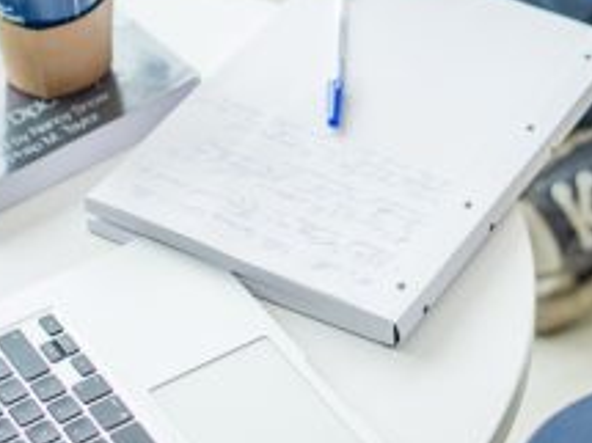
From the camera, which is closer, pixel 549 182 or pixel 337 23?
pixel 337 23

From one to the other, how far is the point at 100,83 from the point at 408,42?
189 millimetres

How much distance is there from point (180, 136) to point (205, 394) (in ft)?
0.60

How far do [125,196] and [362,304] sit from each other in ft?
0.52

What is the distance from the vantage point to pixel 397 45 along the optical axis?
100 cm

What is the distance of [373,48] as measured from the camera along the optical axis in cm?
101

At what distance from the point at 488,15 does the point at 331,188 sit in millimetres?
167

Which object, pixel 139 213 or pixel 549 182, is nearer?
pixel 139 213

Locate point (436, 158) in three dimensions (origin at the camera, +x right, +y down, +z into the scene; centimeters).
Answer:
(8, -4, 94)

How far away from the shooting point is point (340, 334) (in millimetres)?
893

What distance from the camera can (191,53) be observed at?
1.06 meters

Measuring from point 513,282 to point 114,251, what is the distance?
22 cm

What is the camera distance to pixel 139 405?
86 cm

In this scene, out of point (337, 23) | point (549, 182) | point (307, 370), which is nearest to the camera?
point (307, 370)

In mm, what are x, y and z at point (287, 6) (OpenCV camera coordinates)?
(-5, -135, 1044)

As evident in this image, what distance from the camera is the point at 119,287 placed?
915 mm

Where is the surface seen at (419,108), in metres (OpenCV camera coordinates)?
(0.07, -0.07, 0.97)

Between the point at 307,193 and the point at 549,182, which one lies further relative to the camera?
the point at 549,182

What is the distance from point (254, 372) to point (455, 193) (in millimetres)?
153

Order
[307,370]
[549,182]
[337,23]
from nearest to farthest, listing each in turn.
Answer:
[307,370] < [337,23] < [549,182]

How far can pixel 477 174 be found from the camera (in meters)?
0.92

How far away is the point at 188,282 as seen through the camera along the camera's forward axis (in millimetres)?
916

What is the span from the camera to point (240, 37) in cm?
107
